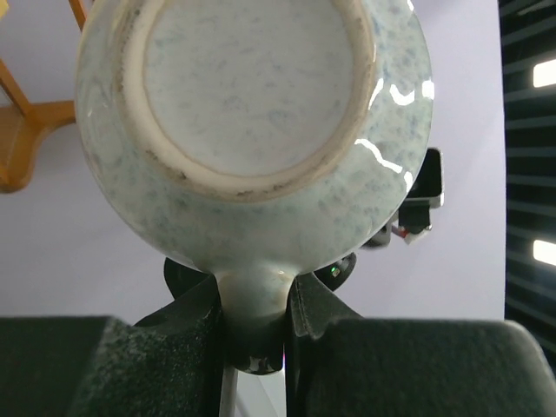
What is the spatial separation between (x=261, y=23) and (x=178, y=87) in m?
0.027

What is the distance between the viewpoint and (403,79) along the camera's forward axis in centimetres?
9.5

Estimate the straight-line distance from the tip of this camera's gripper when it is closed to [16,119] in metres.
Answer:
0.461

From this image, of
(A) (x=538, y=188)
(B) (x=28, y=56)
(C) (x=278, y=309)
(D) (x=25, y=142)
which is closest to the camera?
(C) (x=278, y=309)

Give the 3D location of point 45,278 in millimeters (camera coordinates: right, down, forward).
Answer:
(-368, 102, 527)

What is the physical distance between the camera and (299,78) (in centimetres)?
8.7

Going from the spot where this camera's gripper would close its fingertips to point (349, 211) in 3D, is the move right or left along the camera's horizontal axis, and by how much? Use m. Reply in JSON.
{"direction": "right", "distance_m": 0.026}

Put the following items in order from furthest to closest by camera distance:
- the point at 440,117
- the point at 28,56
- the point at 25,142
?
the point at 440,117 → the point at 28,56 → the point at 25,142

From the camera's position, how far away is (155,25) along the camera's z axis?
0.278 ft

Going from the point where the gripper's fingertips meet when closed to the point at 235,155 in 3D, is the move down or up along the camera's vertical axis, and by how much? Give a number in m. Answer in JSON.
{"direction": "up", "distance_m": 0.033}

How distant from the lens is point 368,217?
9.6cm

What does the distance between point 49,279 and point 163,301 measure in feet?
0.581

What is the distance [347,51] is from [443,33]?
59.4cm

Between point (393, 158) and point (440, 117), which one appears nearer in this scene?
point (393, 158)

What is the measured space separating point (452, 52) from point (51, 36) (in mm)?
618

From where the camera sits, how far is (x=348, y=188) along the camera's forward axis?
90 mm

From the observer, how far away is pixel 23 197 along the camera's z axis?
0.507m

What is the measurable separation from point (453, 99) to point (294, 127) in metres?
0.603

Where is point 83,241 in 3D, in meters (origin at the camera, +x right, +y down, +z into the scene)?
(-0.311, 0.045, 0.533)

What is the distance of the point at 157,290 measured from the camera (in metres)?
0.563

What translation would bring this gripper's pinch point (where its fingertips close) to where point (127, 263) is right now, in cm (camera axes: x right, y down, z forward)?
(-24.2, 6.3, 40.0)

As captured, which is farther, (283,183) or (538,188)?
(538,188)

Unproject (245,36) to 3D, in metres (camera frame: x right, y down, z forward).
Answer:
(-0.009, -0.045, 0.086)

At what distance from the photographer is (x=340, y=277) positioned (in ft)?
0.958

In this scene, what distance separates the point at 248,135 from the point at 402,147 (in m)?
0.045

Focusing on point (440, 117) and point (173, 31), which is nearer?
point (173, 31)

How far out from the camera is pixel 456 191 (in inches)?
24.21
